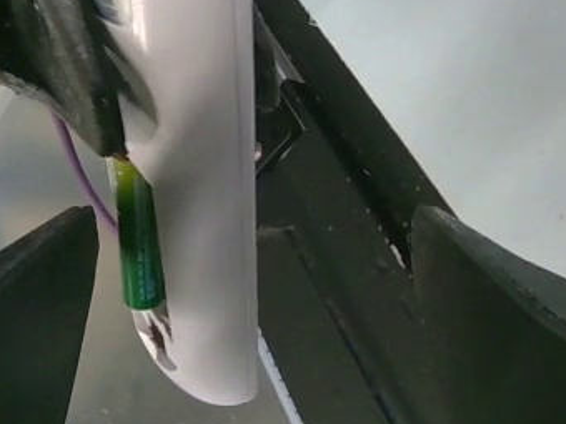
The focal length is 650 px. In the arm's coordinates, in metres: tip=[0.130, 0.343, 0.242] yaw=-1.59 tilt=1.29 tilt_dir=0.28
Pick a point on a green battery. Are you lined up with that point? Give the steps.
Green battery: pixel (137, 245)
Going straight down, the gripper lands at: (253, 217)
Gap right in the picture ≈ -0.015 m
Gap up in the picture ≈ -0.007 m
Picture right, in the arm's axes = (cos(yaw), sin(yaw)) = (cos(-1.59), sin(-1.59)) = (-0.019, -1.000)
Picture up, in the arm's axes = (-sin(yaw), cos(yaw)) = (1.000, -0.019)
Move = gap right × picture right + gap up × picture up = -0.015 × (-0.019, -1.000) + (-0.007) × (1.000, -0.019) = (-0.007, 0.015) m
Goal = tip + move = (0.130, 0.343) + (-0.007, 0.015) = (0.123, 0.358) m
Distance to move = √((-0.007)² + 0.015²) = 0.017 m
Lined up (within 0.02 m)? 0.017 < 0.02, so yes
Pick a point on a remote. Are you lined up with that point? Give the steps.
Remote: pixel (167, 24)
Going straight down, the gripper lands at: (253, 217)
Gap right in the picture ≈ 0.027 m (measured in the arm's xy plane; from this camera angle, the point appears left of the landing spot)
Gap up in the picture ≈ 0.024 m
Picture right, in the arm's axes = (cos(yaw), sin(yaw)) = (cos(-1.59), sin(-1.59)) = (-0.019, -1.000)
Picture up, in the arm's axes = (-sin(yaw), cos(yaw)) = (1.000, -0.019)
Move = gap right × picture right + gap up × picture up = 0.027 × (-0.019, -1.000) + 0.024 × (1.000, -0.019) = (0.023, -0.027) m
Goal = tip + move = (0.130, 0.343) + (0.023, -0.027) = (0.153, 0.316) m
Distance to move = √(0.023² + (-0.027)²) = 0.035 m
Lined up (within 0.02 m)? 0.035 ≥ 0.02, so no
